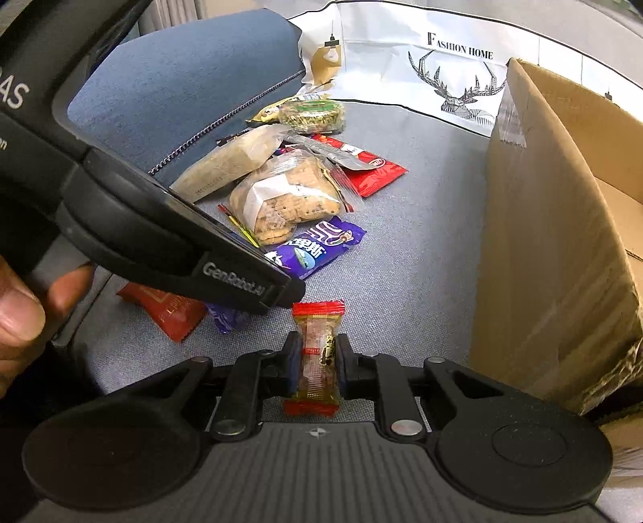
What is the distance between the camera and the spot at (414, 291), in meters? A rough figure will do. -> approximately 0.19 meters
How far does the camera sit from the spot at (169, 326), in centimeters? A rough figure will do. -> approximately 18 centimeters
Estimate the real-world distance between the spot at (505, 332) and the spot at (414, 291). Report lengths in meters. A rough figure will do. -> approximately 0.08 meters
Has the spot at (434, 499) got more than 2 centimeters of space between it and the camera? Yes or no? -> yes
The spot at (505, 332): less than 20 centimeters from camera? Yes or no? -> yes
